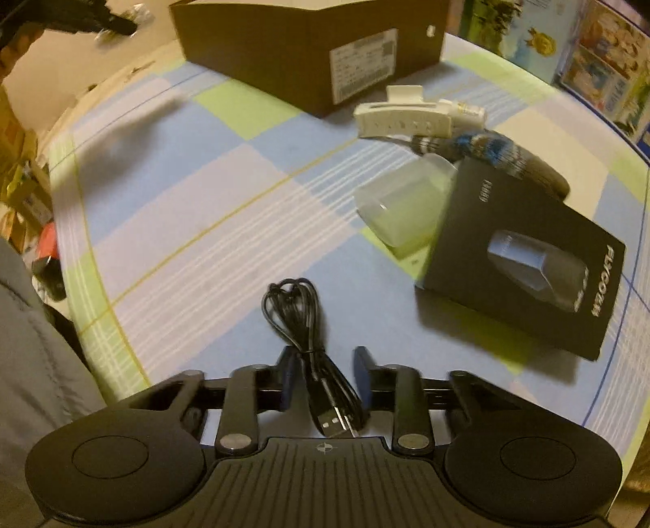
Question: Which of the two, the black product box near [523, 264] or the brown box near [308, 49], is further from the camera?
Answer: the brown box

Question: If you stretched a string from the black product box near [523, 264] straight to the brown box near [308, 49], how long would it be?
Answer: Approximately 9.1 inches.

Question: How far from the camera would you say the translucent cup near [406, 203] is?
Answer: Approximately 8.3 inches.

Question: Is the white hair clip near [399, 118] or point [360, 275] the nearer one?
Answer: Point [360, 275] is closer.

Question: Is point [384, 324] at less than 5 inches from the camera?
Answer: Nope

